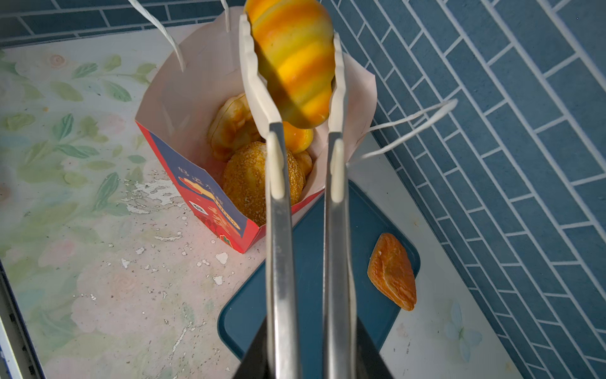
Input: If this picture were rotated 180 degrees, would the reddish-brown pastry at column 390, row 269 end up to the right or left of the small pastry at column 245, row 169?
Output: Left.
Input: If a person has spotted the small pastry at column 245, row 169, is looking rightward in the picture the right advice for finding the reddish-brown pastry at column 390, row 269?
Output: Yes.
Input: Would a student be correct in claiming the camera is closer to the small pastry at column 245, row 169 than to the reddish-brown pastry at column 390, row 269?
Output: Yes.
Input: With equal real widths, which would appear wider in the image: the reddish-brown pastry at column 390, row 269 or the small pastry at column 245, row 169?
Output: The small pastry.
